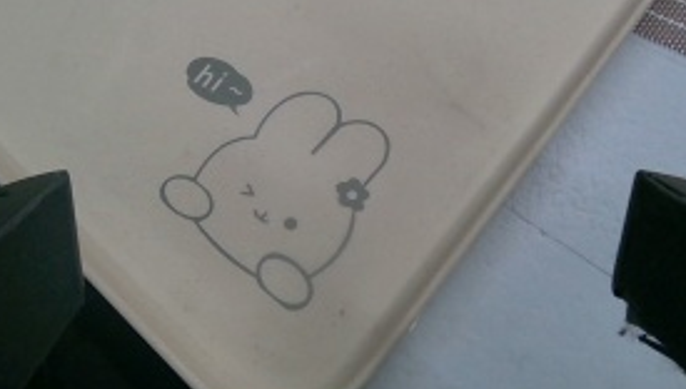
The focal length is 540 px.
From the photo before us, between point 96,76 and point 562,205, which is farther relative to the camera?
point 96,76

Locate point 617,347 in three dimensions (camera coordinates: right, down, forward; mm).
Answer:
(81, 45, 171)

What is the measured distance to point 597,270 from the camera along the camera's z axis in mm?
181

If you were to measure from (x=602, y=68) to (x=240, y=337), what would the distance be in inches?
6.54

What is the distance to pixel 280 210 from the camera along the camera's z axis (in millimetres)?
189

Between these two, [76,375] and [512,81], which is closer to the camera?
[76,375]

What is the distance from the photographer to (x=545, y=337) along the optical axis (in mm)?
172

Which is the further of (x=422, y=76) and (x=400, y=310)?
(x=422, y=76)

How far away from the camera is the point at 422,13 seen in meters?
0.224

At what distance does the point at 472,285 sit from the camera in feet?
0.586

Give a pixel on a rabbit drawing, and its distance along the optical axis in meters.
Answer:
[273, 195], 0.191 meters

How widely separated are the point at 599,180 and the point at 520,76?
48mm

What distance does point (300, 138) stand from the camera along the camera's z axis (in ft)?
0.659

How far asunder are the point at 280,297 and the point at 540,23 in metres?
0.149

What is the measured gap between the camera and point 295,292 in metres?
0.177

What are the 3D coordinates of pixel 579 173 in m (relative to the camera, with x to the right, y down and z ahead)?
(0.081, -0.008, 0.195)

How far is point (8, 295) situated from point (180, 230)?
0.120 metres

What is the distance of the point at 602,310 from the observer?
176 mm
